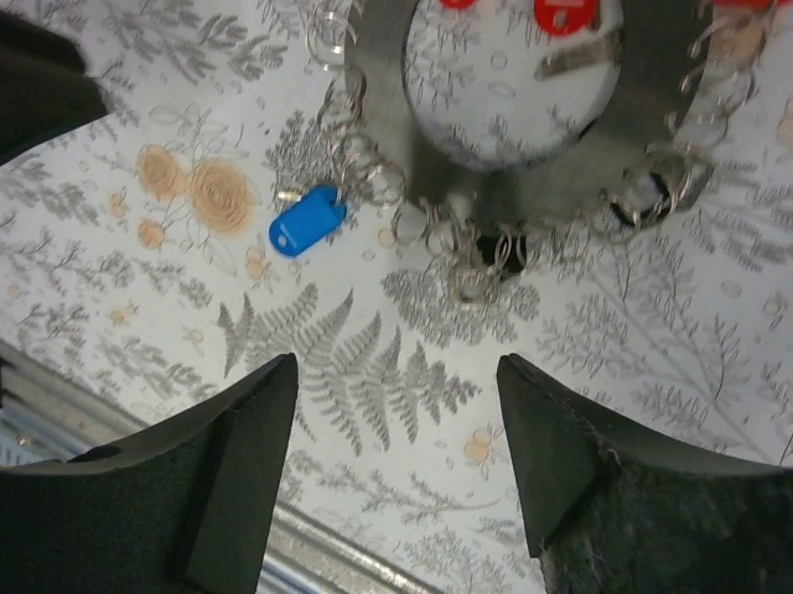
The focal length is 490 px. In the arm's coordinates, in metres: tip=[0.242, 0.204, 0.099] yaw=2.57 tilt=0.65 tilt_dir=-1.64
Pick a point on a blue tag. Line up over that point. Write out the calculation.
Blue tag: pixel (315, 217)
Going straight down, the gripper lands at: (467, 286)
Offset right in the picture ≈ -0.076 m
Offset up in the picture ≈ 0.031 m
Picture right, in the arm's axes = (cos(yaw), sin(yaw)) = (cos(2.57), sin(2.57)) = (-0.841, 0.541)
Picture up, in the arm's axes = (-sin(yaw), cos(yaw)) = (-0.541, -0.841)
Move = offset right × picture right + offset up × picture up = -0.076 × (-0.841, 0.541) + 0.031 × (-0.541, -0.841) = (0.047, -0.067) m
Goal = tip + move = (0.242, 0.204) + (0.047, -0.067) = (0.289, 0.137) m
Distance to move = √(0.047² + (-0.067)²) = 0.082 m
Lined up before moving (within 0.02 m)? 0.082 ≥ 0.02, so no
